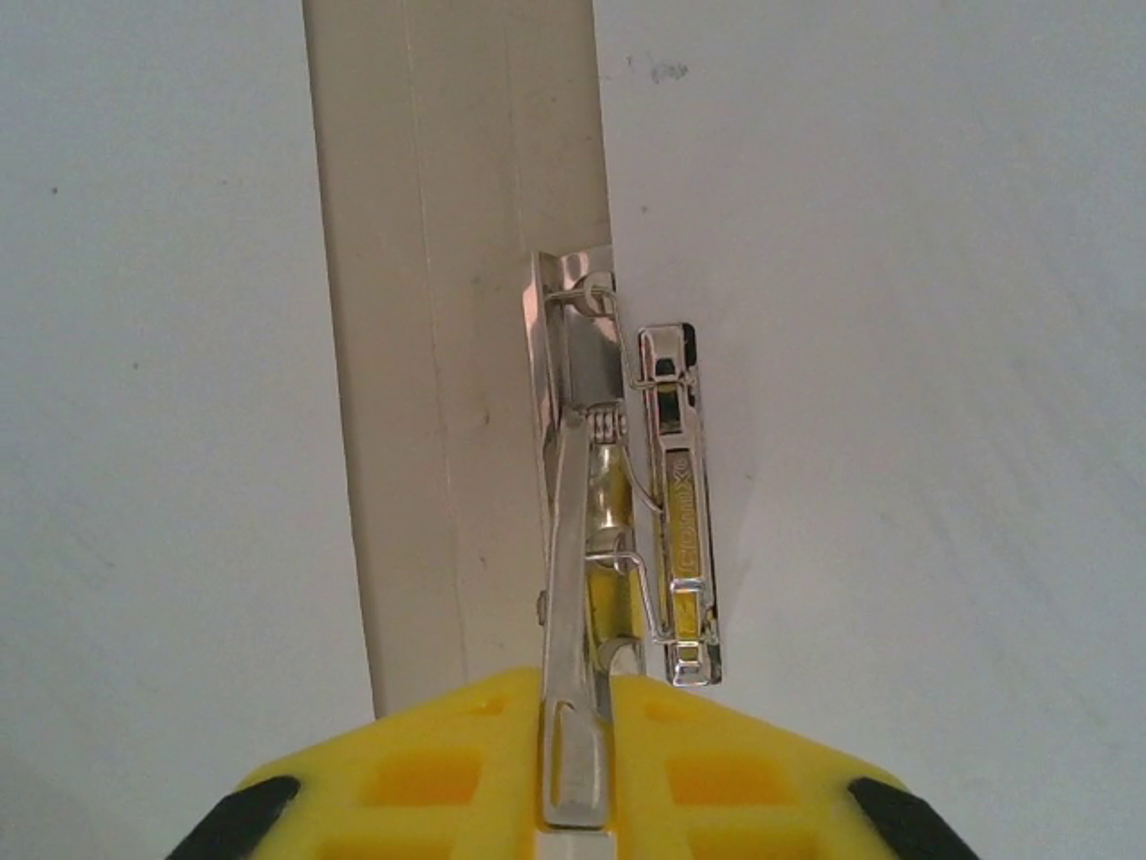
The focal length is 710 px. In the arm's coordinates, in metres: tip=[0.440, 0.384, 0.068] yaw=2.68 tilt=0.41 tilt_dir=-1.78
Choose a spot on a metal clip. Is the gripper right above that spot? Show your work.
Metal clip: at (609, 484)
Spot straight below the gripper: (577, 708)
Gap right in the image ≈ 0.002 m
Gap up in the image ≈ 0.025 m
Image right, in the arm's axes = (cos(yaw), sin(yaw)) = (cos(2.68), sin(2.68)) = (-0.895, 0.445)
Image up, in the arm's axes = (-sin(yaw), cos(yaw)) = (-0.445, -0.895)
Move = gap right × image right + gap up × image up = 0.002 × (-0.895, 0.445) + 0.025 × (-0.445, -0.895) = (-0.013, -0.021) m
Goal = tip + move = (0.440, 0.384) + (-0.013, -0.021) = (0.427, 0.363) m
Length of the move = √((-0.013)² + (-0.021)²) = 0.025 m
Lined up (within 0.02 m)? 0.025 ≥ 0.02, so no
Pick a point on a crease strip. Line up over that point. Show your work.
Crease strip: at (412, 269)
Spot straight below the gripper: (577, 708)
Gap right in the image ≈ -0.038 m
Gap up in the image ≈ 0.067 m
Image right, in the arm's axes = (cos(yaw), sin(yaw)) = (cos(2.68), sin(2.68)) = (-0.895, 0.445)
Image up, in the arm's axes = (-sin(yaw), cos(yaw)) = (-0.445, -0.895)
Move = gap right × image right + gap up × image up = -0.038 × (-0.895, 0.445) + 0.067 × (-0.445, -0.895) = (0.004, -0.077) m
Goal = tip + move = (0.440, 0.384) + (0.004, -0.077) = (0.444, 0.307) m
Length of the move = √(0.004² + (-0.077)²) = 0.077 m
Lined up already (within 0.02 m)? 0.077 ≥ 0.02, so no
